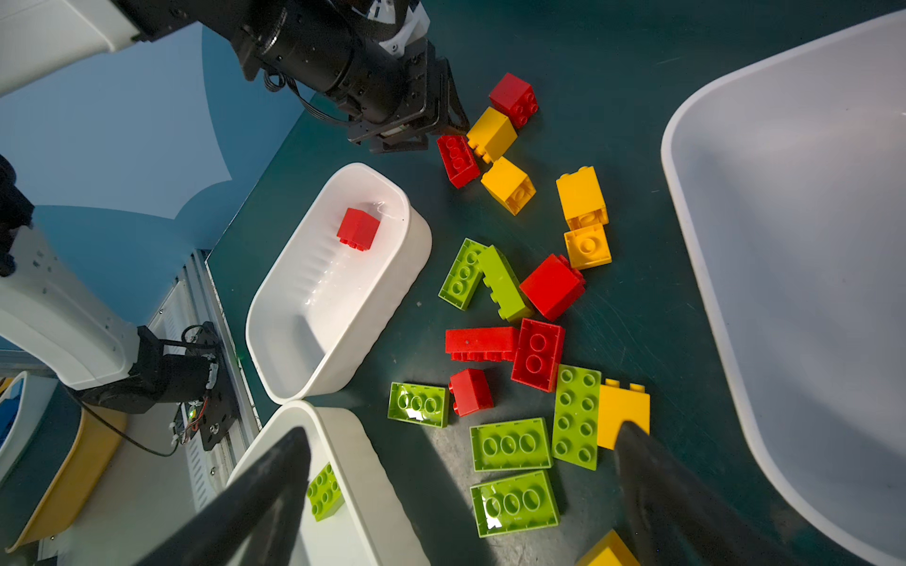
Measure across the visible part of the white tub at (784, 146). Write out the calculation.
Real size ≈ 23.0 cm
Endpoints: (783, 53), (783, 496)
Size in the image = 496 − 53 = 443 px
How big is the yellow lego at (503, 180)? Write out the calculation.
Real size ≈ 4.8 cm
Endpoints: (490, 169), (527, 201)
Size in the image = √((527 − 490)² + (201 − 169)²) = 49 px
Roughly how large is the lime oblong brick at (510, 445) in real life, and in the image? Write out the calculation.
Real size ≈ 6.3 cm
Endpoints: (472, 450), (548, 442)
Size in the image = √((548 − 472)² + (450 − 442)²) = 76 px
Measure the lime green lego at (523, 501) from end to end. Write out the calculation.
Real size ≈ 6.4 cm
Endpoints: (474, 511), (553, 496)
Size in the image = √((553 − 474)² + (511 − 496)²) = 80 px
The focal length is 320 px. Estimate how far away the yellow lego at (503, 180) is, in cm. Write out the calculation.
Depth = focal length × real size ÷ size in the image = 320 × 4.8 ÷ 49 = 31.3 cm
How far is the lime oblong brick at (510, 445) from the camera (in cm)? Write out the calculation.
Depth = focal length × real size ÷ size in the image = 320 × 6.3 ÷ 76 = 26.5 cm
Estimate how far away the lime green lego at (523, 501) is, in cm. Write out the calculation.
Depth = focal length × real size ÷ size in the image = 320 × 6.4 ÷ 80 = 25.6 cm
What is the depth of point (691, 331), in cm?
22.8
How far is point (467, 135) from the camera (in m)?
0.344
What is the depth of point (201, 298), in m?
0.605
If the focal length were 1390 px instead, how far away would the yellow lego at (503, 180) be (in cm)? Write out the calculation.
Depth = focal length × real size ÷ size in the image = 1390 × 4.8 ÷ 49 = 136.2 cm
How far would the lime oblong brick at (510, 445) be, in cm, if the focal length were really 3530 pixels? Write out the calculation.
Depth = focal length × real size ÷ size in the image = 3530 × 6.3 ÷ 76 = 292.6 cm
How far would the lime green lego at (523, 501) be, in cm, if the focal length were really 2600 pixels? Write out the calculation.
Depth = focal length × real size ÷ size in the image = 2600 × 6.4 ÷ 80 = 208.0 cm
